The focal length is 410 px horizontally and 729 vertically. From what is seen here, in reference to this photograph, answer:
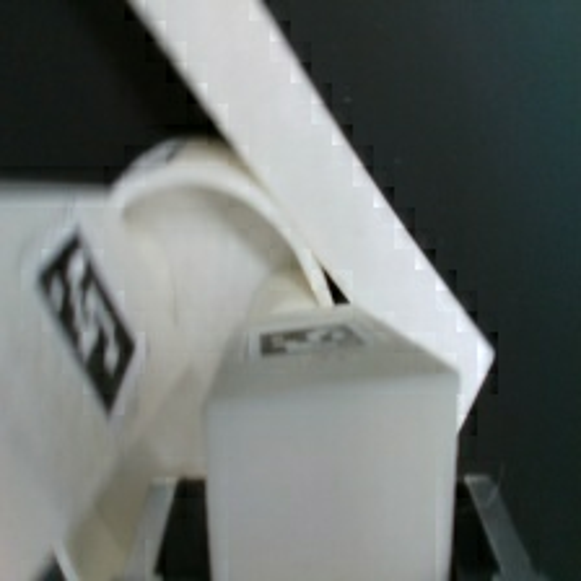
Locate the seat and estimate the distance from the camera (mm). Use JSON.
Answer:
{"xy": [195, 273], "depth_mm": 144}

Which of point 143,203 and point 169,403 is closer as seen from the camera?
point 143,203

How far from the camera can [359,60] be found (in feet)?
0.471

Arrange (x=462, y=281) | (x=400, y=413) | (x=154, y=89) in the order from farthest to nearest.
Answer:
1. (x=462, y=281)
2. (x=154, y=89)
3. (x=400, y=413)

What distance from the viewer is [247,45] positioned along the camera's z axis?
11.2 centimetres

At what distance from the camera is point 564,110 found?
154mm

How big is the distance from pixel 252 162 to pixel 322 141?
0.021 metres

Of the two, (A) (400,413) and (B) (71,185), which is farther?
(B) (71,185)

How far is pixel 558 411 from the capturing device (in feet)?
0.589

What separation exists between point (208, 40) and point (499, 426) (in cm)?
14.9

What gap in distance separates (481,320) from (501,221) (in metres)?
0.024

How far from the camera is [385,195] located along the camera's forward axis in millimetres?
154

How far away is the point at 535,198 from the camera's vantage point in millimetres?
160

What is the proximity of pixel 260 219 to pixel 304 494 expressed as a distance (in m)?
0.083

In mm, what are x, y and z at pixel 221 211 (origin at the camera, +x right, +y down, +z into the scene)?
(-25, -14, 140)

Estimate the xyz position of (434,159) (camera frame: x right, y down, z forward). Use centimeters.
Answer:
(5.2, -2.7, 15.3)

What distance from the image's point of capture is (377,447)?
0.064 meters

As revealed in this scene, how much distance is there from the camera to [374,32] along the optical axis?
142 mm
